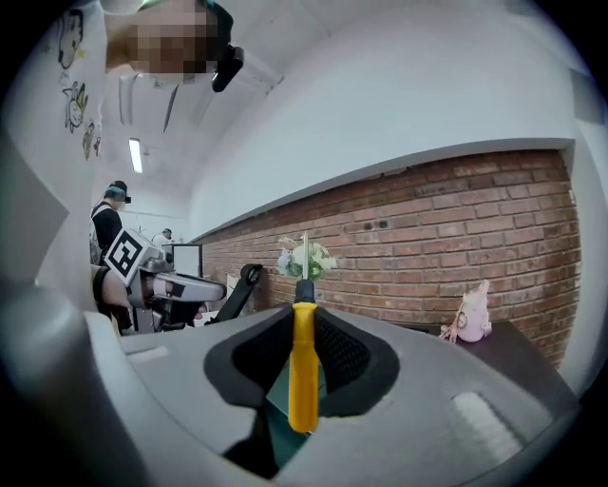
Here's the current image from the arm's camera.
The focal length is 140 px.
The point at column 216, row 142 closer than the point at column 375, row 238? Write 1 for yes and 0 for no. 0
Find a handle. Give the pixel, then the depth in cm. column 302, row 366, 9 cm
I'd like the distance from the camera to the point at column 189, row 226. Report lengths in cm. A rough figure will do. Leave out the unit. 307
